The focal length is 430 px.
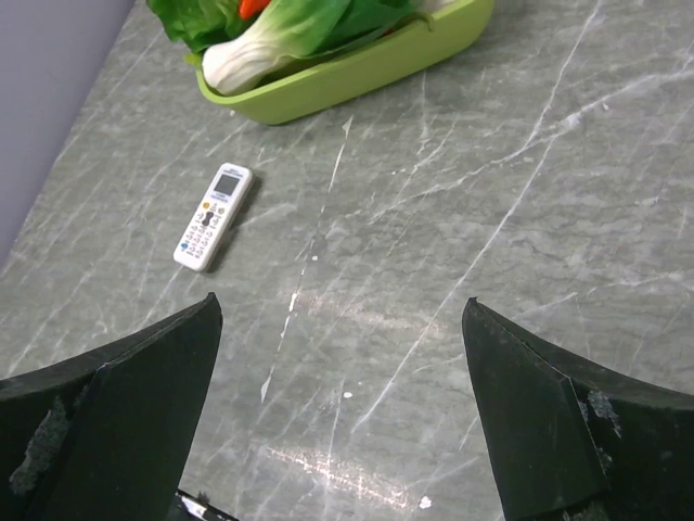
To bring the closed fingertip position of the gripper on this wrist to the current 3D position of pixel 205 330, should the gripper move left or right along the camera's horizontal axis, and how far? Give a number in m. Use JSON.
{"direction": "left", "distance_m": 0.042}

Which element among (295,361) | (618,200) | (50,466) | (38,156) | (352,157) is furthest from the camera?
(38,156)

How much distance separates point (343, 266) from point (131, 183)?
1.166ft

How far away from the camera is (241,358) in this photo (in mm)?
438

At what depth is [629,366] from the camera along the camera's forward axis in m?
0.320

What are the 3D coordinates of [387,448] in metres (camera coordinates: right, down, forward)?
(0.028, 0.161, 0.360)

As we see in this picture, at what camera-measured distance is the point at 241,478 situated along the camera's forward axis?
15.59 inches

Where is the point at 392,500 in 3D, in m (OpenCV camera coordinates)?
(0.030, 0.198, 0.346)

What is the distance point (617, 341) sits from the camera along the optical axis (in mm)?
328

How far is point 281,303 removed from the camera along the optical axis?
1.455 feet

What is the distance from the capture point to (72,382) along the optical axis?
3.05 inches

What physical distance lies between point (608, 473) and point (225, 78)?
484mm

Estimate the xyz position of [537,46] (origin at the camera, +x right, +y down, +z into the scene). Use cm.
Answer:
(19.0, -22.0, 43.9)

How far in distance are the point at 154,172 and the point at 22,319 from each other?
0.886ft

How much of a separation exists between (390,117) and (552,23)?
0.630 feet

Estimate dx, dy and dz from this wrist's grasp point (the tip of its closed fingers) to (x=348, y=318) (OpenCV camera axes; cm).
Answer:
(-0.1, 3.9, 26.3)

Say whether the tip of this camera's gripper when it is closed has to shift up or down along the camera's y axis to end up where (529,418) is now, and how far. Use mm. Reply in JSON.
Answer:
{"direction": "down", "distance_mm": 17}

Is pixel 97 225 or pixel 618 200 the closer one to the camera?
pixel 618 200

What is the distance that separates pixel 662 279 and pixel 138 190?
0.603 meters

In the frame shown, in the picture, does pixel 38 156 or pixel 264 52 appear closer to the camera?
pixel 264 52

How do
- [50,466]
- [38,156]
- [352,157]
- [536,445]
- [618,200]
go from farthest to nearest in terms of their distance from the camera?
[38,156]
[352,157]
[618,200]
[536,445]
[50,466]

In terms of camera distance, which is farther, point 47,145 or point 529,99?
point 47,145

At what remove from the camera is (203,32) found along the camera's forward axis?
473 mm

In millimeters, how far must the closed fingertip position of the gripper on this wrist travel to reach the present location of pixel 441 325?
248

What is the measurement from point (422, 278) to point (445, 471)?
16.4 cm

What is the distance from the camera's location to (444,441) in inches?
13.68

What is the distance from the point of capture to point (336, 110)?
504 mm
